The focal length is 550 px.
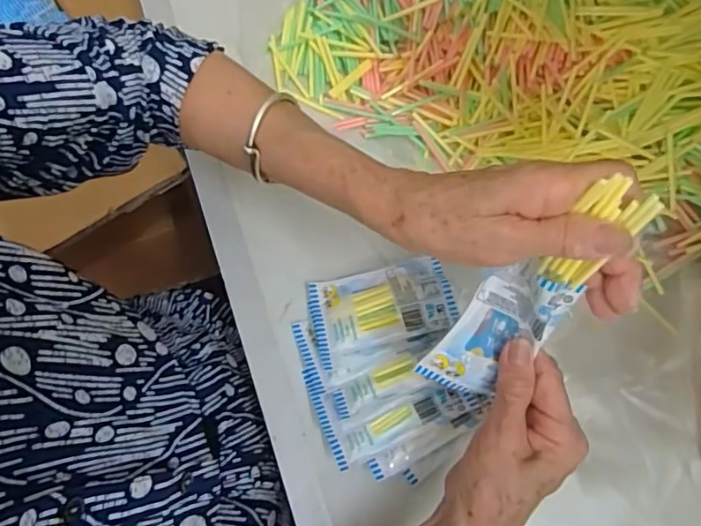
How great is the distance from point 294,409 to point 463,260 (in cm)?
20.6

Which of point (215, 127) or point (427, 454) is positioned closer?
point (215, 127)

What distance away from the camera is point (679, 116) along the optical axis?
1.440 feet

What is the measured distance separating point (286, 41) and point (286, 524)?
1.414ft

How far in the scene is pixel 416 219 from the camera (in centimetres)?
26.9

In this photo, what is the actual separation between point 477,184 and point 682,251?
0.855 feet

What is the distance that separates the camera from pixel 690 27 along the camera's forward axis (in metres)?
0.44

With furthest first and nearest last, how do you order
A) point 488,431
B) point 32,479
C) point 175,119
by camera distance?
point 175,119 → point 488,431 → point 32,479

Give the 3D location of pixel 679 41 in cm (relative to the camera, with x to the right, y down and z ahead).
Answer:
(26.6, -17.8, 44.3)

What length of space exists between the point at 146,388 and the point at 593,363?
30.4 centimetres

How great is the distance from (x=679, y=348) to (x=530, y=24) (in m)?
0.28

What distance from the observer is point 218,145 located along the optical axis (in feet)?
1.12

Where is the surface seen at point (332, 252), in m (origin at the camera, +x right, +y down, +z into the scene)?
(-0.014, -0.008, 0.438)

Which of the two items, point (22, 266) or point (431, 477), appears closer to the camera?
point (22, 266)

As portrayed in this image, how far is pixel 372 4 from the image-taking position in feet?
1.59

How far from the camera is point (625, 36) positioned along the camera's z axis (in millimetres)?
446

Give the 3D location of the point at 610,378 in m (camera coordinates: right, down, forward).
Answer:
(0.178, 0.079, 0.376)

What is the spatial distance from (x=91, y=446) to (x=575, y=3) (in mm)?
482

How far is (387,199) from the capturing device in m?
0.28

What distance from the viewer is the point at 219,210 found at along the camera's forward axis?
433 mm

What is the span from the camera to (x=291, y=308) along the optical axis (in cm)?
42.9

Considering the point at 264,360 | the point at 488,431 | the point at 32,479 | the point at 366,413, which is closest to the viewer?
the point at 32,479

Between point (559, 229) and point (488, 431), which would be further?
point (488, 431)
